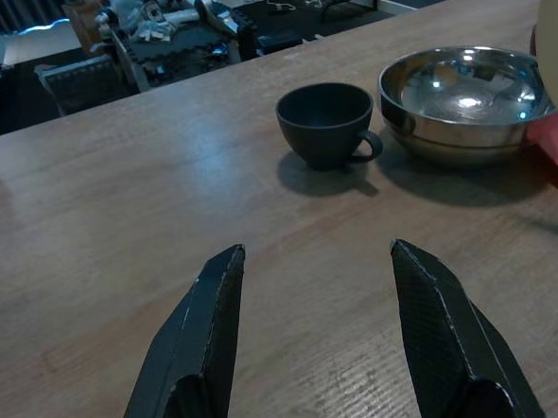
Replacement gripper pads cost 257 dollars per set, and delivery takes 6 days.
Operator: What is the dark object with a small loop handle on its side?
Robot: A cup
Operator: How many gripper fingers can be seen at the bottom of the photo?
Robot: Two
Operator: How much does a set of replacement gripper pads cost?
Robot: A set of replacement gripper pads costs 257 dollars.
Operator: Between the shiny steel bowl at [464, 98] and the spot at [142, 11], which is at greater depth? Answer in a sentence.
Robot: That's the spot at [142, 11].
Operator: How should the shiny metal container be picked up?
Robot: Grip its rim gently and keep it level
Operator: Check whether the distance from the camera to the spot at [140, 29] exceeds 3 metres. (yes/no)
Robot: no
